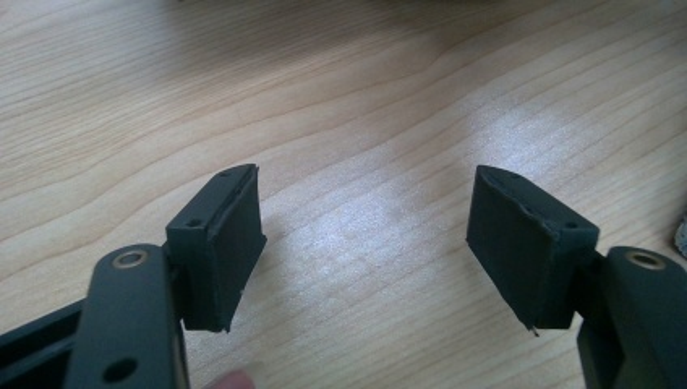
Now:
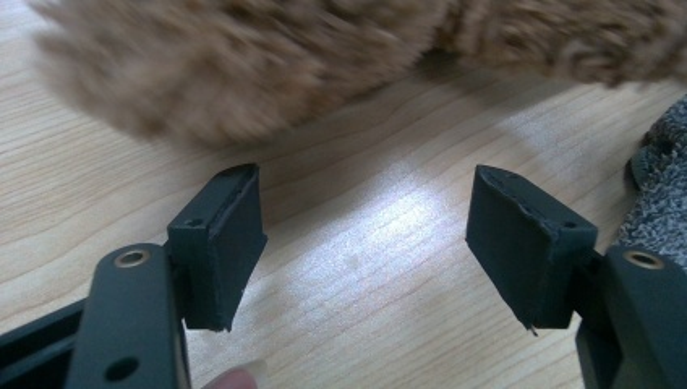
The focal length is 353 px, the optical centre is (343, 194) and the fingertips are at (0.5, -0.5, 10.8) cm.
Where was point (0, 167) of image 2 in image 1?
[25, 114]
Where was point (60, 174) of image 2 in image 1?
[85, 120]
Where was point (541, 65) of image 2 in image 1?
out of view
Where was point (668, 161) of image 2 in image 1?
out of view
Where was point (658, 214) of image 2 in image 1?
out of view
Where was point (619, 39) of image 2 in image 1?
out of view
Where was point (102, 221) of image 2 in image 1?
[129, 168]
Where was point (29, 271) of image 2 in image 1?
[57, 217]
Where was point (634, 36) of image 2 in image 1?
out of view
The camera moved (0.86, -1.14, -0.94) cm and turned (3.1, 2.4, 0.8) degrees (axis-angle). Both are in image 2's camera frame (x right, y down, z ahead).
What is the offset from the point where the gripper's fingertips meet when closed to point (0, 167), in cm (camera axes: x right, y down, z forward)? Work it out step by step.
Same point in image 1: (25, 114)
Lens distortion: small
With the camera's turn undone = (25, 114) rotated by (-3.1, -2.4, -0.8) degrees = (0, 136)
Disparity in y = 136 - 167 = -31 px
Pixels from centre = 136 - 194 = -58 px
Depth = (focal length * move down - pixels from centre * move ahead) / disparity = (353 * (-1.14) - (-58) * (-0.94)) / (-31) = (-402.42 - 54.52) / (-31) = -456.94 / (-31) = 14.7 cm
Right of the camera = (x - centre x) * depth / focal length = (0 - 343) * 14.7 / 353 = -14.3 cm
Down from the camera = (y - centre y) * depth / focal length = (167 - 194) * 14.7 / 353 = -1.1 cm
From the fingertips = (right, down, depth) - fingertips = (-14.3, -1.1, 14.7) - (0.5, -0.5, 10.8) = (-14.8, -0.6, 3.9) cm
Between the fingers? no
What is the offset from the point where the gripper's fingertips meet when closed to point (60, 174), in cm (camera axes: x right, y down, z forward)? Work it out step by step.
Same point in image 1: (85, 120)
Lens distortion: small
With the camera's turn undone = (85, 120) rotated by (-3.1, -2.4, -0.8) degrees = (63, 141)
Disparity in y = 141 - 174 = -33 px
Pixels from centre = 141 - 194 = -53 px
Depth = (focal length * move down - pixels from centre * move ahead) / disparity = (353 * (-1.14) - (-53) * (-0.94)) / (-33) = (-402.42 - 49.82) / (-33) = -452.24 / (-33) = 13.7 cm
Right of the camera = (x - centre x) * depth / focal length = (60 - 343) * 13.7 / 353 = -11.0 cm
Down from the camera = (y - centre y) * depth / focal length = (174 - 194) * 13.7 / 353 = -0.8 cm
From the fingertips = (right, down, depth) - fingertips = (-11.0, -0.8, 13.7) - (0.5, -0.5, 10.8) = (-11.5, -0.3, 2.9) cm
Between the fingers? no
